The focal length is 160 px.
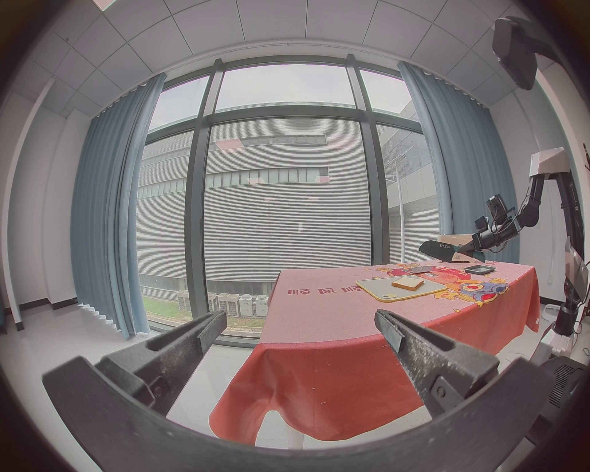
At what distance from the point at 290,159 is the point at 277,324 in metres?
1.23

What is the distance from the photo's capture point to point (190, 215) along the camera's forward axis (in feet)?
3.45

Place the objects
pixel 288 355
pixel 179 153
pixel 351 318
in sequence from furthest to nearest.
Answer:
pixel 179 153, pixel 351 318, pixel 288 355

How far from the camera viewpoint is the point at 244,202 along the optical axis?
1.23 meters

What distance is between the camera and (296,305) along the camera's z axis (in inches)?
14.90

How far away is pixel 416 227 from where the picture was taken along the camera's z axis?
4.020 feet

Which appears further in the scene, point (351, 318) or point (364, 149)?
point (364, 149)

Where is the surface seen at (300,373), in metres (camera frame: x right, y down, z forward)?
(0.009, 0.217, 0.206)

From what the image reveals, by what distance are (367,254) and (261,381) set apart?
123.5 cm

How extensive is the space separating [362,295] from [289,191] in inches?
38.99

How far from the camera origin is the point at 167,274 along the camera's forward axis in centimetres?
118.5

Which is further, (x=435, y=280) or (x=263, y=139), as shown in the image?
(x=263, y=139)

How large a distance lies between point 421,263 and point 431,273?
9.67 inches

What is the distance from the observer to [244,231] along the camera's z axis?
4.051ft

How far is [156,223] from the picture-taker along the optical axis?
1.19 m

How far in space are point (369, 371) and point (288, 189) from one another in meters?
1.20

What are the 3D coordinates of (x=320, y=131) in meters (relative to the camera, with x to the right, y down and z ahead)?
(0.219, -0.898, 1.236)

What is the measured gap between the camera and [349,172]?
1243 millimetres

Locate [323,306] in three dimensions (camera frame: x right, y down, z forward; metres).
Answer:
(0.068, 0.170, 0.366)

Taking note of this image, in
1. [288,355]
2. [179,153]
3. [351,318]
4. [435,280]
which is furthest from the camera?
[179,153]

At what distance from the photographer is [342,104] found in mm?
1244

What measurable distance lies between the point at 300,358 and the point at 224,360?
119.0 cm

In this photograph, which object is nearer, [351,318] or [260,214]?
[351,318]
